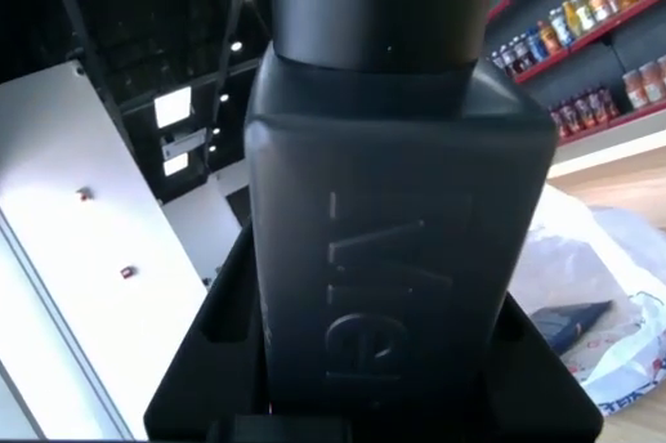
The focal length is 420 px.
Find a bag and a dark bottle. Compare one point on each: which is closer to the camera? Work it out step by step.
Bag: pixel (649, 329), depth ≈ 40.1 cm
Dark bottle: pixel (401, 141), depth ≈ 5.1 cm
Compare the depths: 5.1 < 40.1
Closer: dark bottle
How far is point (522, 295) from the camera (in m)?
0.620
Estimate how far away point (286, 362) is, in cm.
7.2
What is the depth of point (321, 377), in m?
0.073
